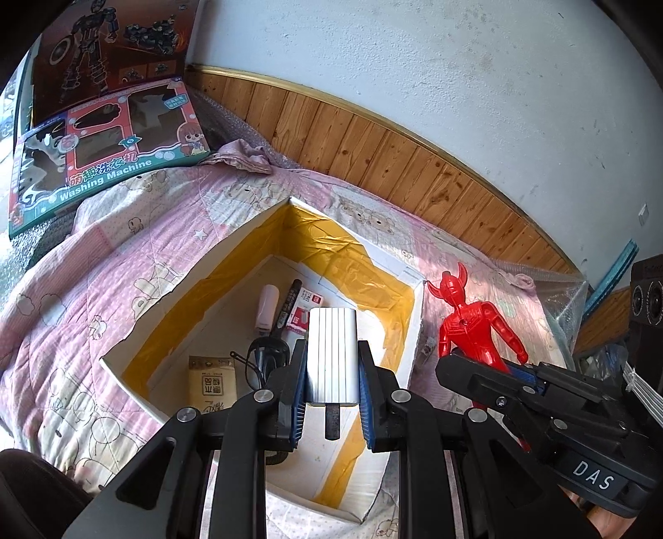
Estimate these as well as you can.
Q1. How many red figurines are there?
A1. There is one red figurine.

Q2. How far away does the white ribbed power bank @ (x=332, y=353) sit from the point where this was shot in cm?
A2. 10.1 cm

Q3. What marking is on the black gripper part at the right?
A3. It is marked with the letters "DAS".

Q4. Looking at this photo, what's the depth of the spot at pixel (x=481, y=374) in cm?
A4. 9.9 cm

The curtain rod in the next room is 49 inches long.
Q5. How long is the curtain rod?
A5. The curtain rod is 49 inches long.

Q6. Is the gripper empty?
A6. No, it is holding a white ribbed object.

